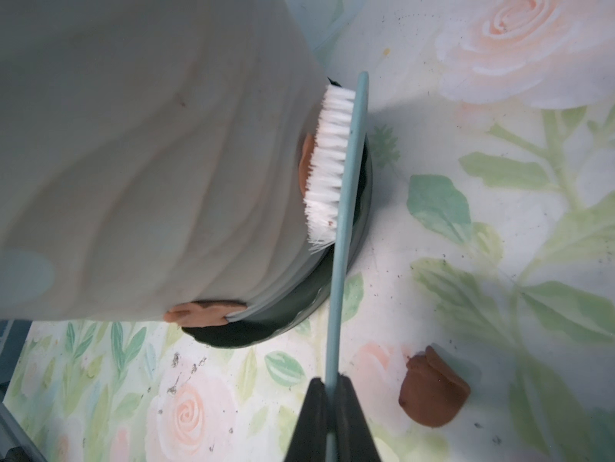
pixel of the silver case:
Not in this picture
closest between the surface at (x=583, y=204) and the surface at (x=88, y=111):
surface at (x=88, y=111)
depth order the surface at (x=549, y=427) vs the surface at (x=193, y=341) - farther:
surface at (x=193, y=341)
real distance the table near (x=549, y=239) to the surface at (x=398, y=16) (centimeters):
20.5
pixel of the loose blob:
(x=432, y=393)
